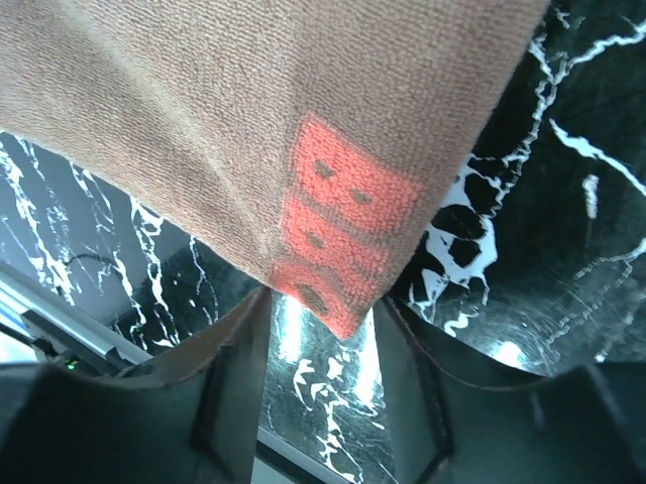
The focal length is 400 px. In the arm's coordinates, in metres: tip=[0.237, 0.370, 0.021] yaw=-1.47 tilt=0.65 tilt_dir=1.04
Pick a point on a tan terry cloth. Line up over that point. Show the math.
Tan terry cloth: pixel (301, 131)
Where the gripper would land: (322, 297)
Error right in the image ≈ 0.001 m
Error up in the image ≈ 0.063 m
Image right, in the arm's axes = (cos(yaw), sin(yaw)) = (cos(-1.47), sin(-1.47)) = (0.101, -0.995)
Image up, in the arm's axes = (-sin(yaw), cos(yaw)) = (0.995, 0.101)
Move = error right × image right + error up × image up = 0.001 × (0.101, -0.995) + 0.063 × (0.995, 0.101) = (0.063, 0.005) m
Target = tip + move = (0.237, 0.370) + (0.063, 0.005) = (0.300, 0.375) m
Length of the move = √(0.063² + 0.005²) = 0.063 m
Lined up already (within 0.02 m)? 0.063 ≥ 0.02, so no
